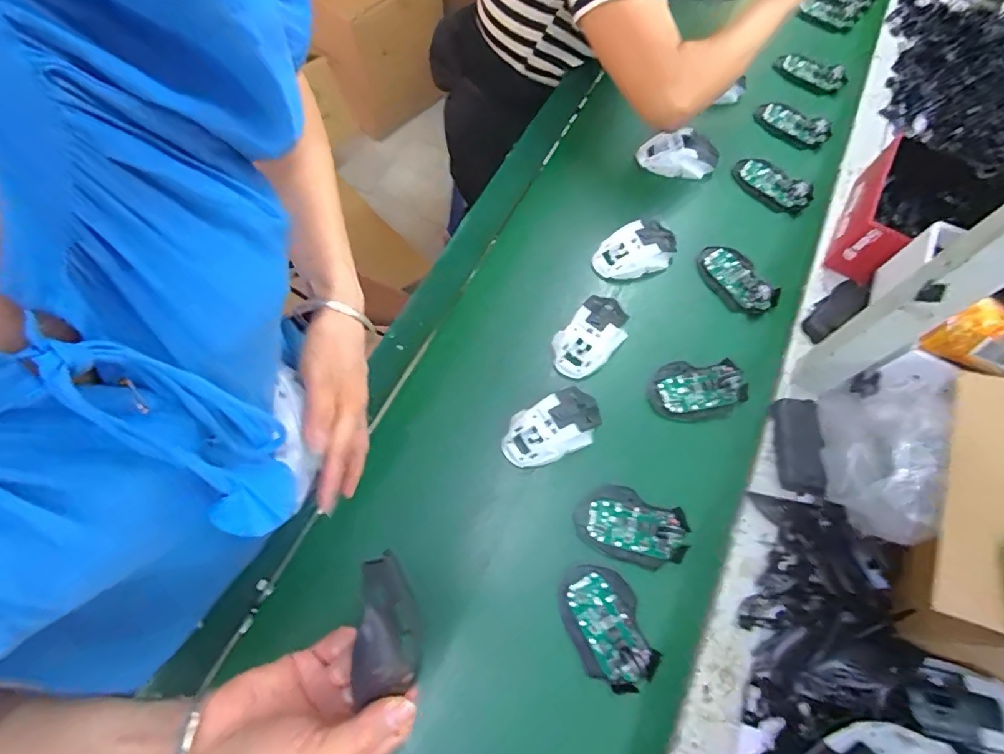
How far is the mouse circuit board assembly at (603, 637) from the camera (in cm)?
48.9
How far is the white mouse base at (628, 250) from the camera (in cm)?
67.1
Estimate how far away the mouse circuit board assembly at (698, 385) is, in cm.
59.7
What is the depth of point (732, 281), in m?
0.656
